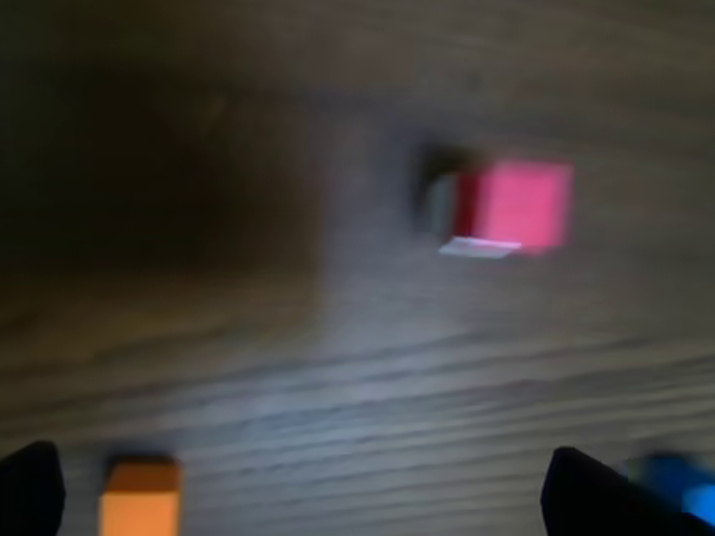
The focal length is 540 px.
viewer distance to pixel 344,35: 20 centimeters
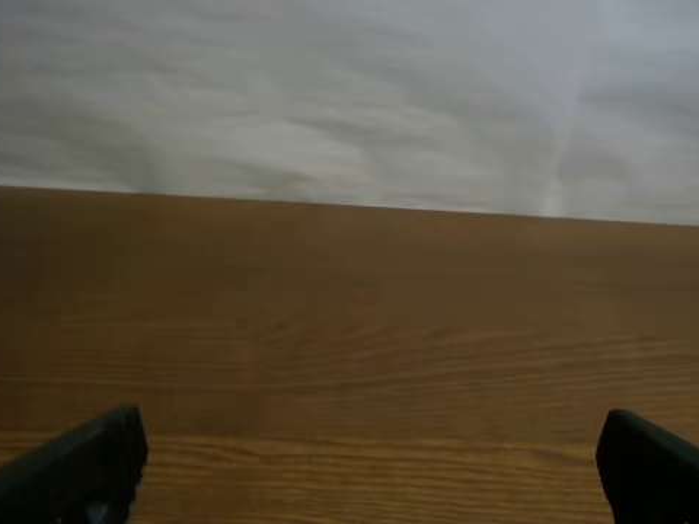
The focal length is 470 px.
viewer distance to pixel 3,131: 62 centimeters
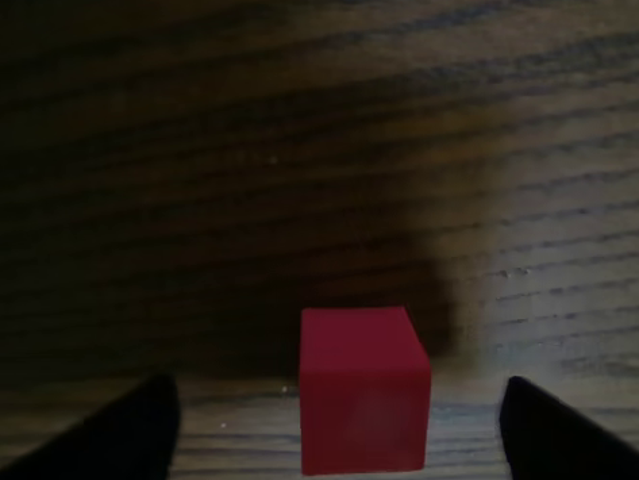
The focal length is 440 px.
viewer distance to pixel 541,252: 11 centimeters
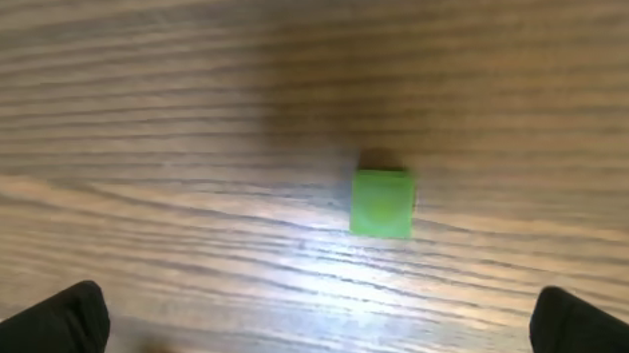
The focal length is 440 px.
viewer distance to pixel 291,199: 23 centimeters
